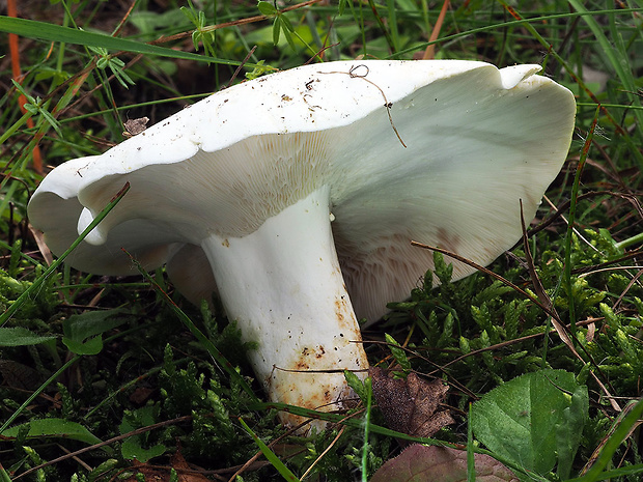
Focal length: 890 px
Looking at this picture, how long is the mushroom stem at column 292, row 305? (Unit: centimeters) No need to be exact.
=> 5 cm
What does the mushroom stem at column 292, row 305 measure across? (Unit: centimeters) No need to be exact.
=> 3 cm
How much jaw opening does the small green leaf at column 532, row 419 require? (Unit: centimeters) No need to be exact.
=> 2 cm
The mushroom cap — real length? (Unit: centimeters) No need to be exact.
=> 12 cm
